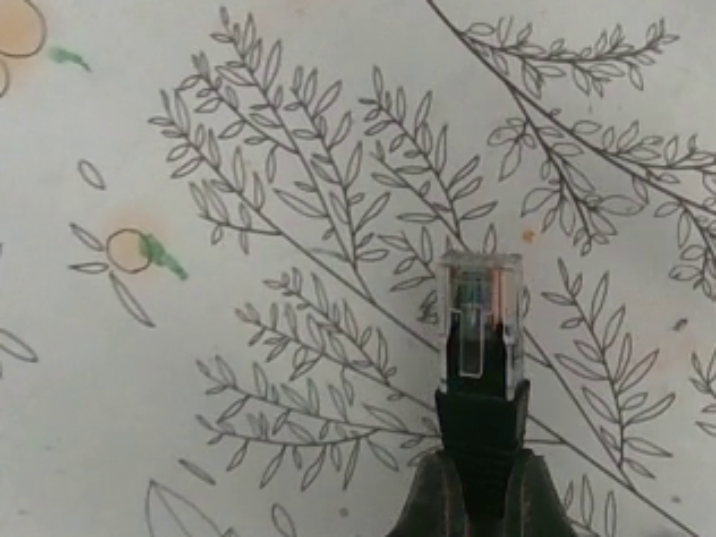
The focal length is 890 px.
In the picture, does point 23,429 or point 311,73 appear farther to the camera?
point 23,429

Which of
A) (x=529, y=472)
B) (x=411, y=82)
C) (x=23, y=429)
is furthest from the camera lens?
(x=23, y=429)

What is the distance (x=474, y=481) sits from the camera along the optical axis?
12.9cm

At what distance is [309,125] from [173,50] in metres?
0.03

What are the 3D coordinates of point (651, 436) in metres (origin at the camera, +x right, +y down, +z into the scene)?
(0.052, 0.029, 0.150)

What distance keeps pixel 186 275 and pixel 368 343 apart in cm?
3.5

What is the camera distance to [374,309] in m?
0.16

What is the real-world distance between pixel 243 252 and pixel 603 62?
70mm

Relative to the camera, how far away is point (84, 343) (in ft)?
0.57

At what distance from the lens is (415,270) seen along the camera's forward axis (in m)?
0.16

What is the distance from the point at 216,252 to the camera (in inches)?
6.52

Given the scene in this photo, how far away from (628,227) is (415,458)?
0.185 feet

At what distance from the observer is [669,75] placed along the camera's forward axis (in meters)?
0.14

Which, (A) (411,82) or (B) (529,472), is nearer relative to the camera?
(B) (529,472)

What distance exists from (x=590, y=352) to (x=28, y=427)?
10.8 cm

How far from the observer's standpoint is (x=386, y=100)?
0.508ft

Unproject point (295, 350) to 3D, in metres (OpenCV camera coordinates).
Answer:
(-0.011, 0.015, 0.164)

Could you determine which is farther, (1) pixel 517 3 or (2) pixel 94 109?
(2) pixel 94 109

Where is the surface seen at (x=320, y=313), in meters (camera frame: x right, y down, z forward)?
(-0.006, 0.008, 0.162)

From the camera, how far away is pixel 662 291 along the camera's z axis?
147 millimetres

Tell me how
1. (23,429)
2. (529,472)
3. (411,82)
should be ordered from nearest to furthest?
(529,472) → (411,82) → (23,429)

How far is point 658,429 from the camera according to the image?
150mm

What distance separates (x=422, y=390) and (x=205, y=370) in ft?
0.13
